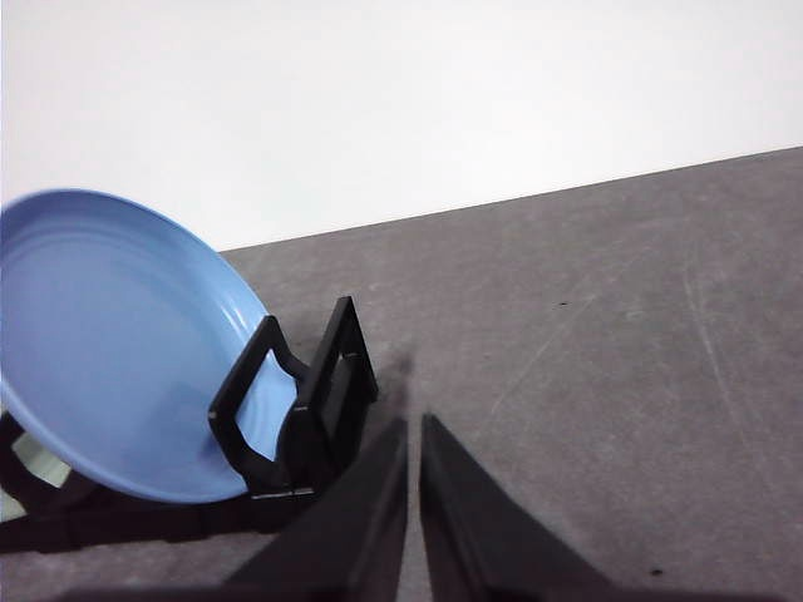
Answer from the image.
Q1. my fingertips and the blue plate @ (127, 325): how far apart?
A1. 27.5 cm

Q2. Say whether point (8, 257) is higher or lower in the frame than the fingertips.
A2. higher

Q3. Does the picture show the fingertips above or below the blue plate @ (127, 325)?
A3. below

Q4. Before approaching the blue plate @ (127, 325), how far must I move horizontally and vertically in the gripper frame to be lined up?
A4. left by 17.0 cm, down by 6.5 cm

